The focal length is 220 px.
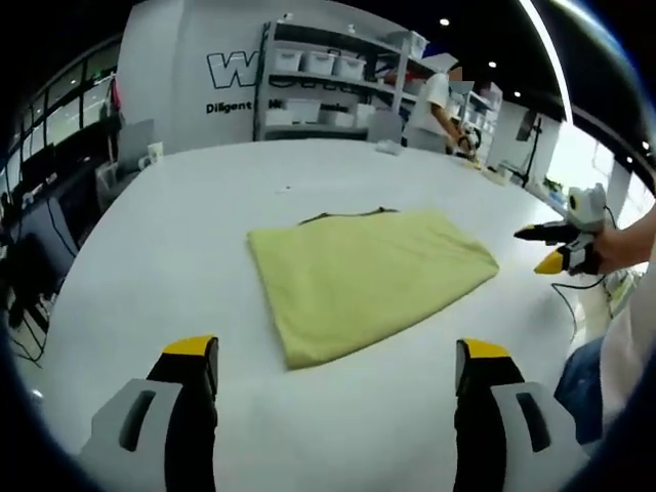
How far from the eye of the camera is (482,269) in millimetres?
301

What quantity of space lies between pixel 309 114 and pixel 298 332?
2394 millimetres

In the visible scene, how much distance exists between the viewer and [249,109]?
2022mm

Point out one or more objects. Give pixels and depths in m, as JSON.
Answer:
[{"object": "garment", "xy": [369, 272], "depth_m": 0.267}, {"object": "white table", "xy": [185, 236], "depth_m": 0.282}, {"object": "standing person", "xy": [431, 97], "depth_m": 1.138}]

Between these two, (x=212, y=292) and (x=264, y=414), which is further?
(x=212, y=292)

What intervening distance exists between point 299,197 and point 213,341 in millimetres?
365

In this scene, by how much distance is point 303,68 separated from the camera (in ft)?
5.239

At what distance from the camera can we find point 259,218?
342 mm

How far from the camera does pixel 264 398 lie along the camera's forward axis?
0.447 feet

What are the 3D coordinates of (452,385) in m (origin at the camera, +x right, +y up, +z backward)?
(0.115, -0.134, -0.152)

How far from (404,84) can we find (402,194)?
2.789 m

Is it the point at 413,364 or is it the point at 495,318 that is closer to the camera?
the point at 413,364

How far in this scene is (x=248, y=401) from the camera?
0.429 feet

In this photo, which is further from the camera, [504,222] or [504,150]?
[504,150]

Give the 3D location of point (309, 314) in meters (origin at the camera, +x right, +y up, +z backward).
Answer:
(-0.023, -0.067, -0.206)

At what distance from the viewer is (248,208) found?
367 mm

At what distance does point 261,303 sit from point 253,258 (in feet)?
0.241

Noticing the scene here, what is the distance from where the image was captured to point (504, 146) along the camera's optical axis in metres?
3.041
